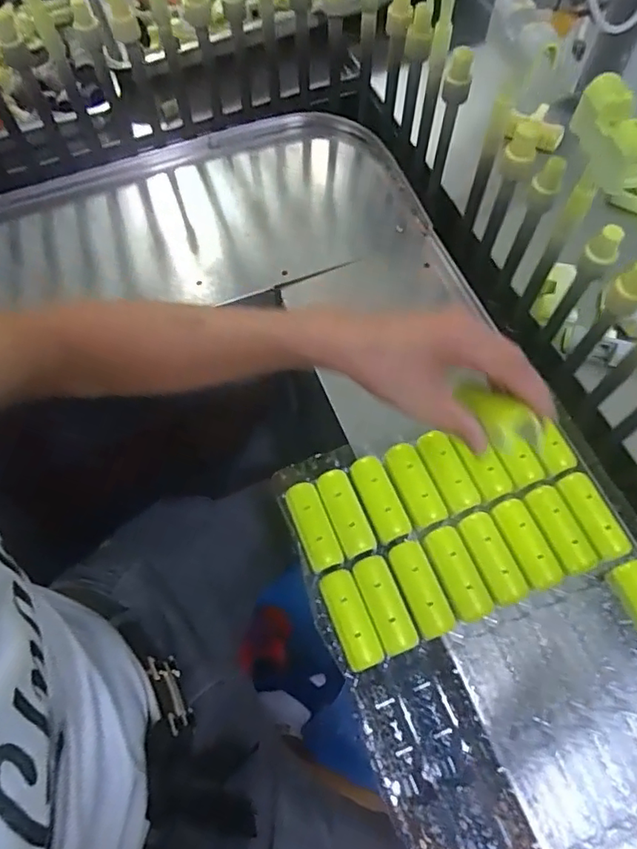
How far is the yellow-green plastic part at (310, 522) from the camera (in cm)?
48.0
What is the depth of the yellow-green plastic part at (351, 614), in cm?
44.6
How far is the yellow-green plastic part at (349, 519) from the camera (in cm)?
48.4
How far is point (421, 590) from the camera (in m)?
0.448
